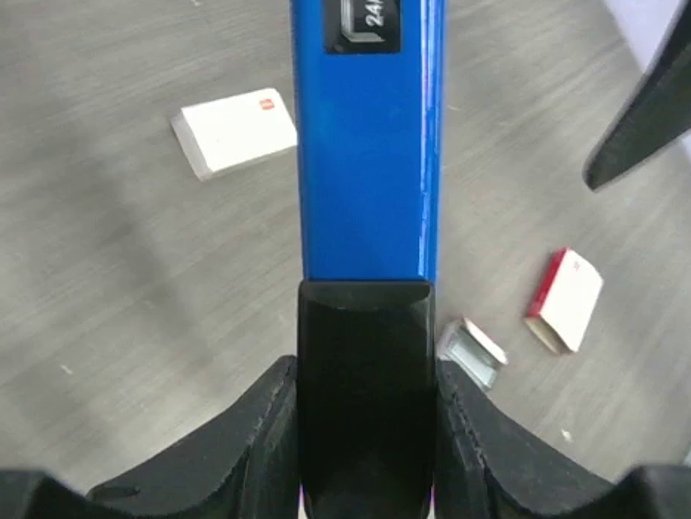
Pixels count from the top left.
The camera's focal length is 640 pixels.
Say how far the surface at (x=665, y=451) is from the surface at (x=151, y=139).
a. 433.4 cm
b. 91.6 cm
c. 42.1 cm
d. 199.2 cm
c.
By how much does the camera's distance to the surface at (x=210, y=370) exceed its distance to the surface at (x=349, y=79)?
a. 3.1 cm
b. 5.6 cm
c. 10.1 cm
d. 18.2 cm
d.
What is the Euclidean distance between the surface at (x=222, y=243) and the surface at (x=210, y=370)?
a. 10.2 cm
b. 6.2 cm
b.
